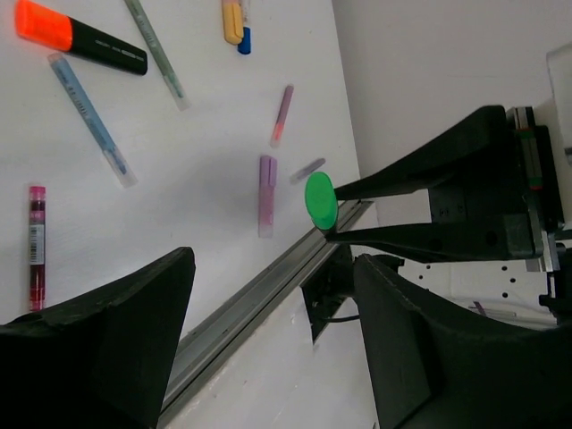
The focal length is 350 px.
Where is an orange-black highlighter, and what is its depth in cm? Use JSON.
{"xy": [40, 24], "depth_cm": 25.7}
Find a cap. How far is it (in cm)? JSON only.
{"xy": [320, 198], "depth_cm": 18.6}
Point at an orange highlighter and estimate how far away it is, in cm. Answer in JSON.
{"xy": [233, 27], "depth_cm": 43.9}
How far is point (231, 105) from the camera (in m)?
0.451
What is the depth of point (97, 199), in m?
0.304
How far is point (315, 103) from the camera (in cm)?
64.4
